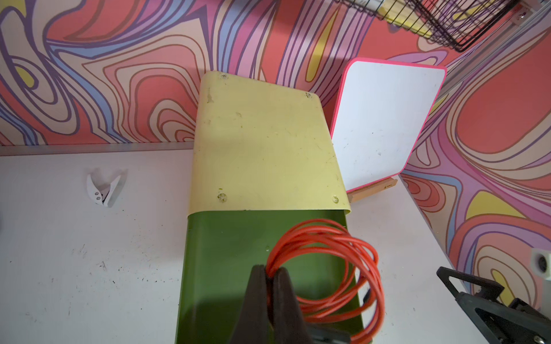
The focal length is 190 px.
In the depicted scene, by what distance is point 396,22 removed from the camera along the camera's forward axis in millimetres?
176

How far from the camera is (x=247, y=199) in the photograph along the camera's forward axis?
197 mm

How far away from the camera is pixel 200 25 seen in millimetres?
300

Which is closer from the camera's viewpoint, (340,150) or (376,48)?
(340,150)

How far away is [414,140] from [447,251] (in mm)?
371

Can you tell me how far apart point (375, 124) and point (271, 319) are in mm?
421

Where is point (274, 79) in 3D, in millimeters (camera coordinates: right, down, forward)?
(-4, -182, 417)

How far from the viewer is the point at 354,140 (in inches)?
15.73

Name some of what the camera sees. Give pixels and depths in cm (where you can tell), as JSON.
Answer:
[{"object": "green drawer floor", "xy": [226, 253], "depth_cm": 23.4}, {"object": "orange coil", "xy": [328, 259]}]

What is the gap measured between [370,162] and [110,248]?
54.9 centimetres

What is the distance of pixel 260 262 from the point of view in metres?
0.245

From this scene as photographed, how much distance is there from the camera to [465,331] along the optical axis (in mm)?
460

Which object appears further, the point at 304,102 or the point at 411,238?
the point at 411,238

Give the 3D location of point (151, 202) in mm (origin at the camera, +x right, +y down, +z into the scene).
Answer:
(-243, 62, 374)

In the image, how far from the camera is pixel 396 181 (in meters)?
0.558

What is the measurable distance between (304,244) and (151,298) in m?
0.335

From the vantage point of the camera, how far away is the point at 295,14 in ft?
1.065

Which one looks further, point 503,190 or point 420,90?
point 503,190
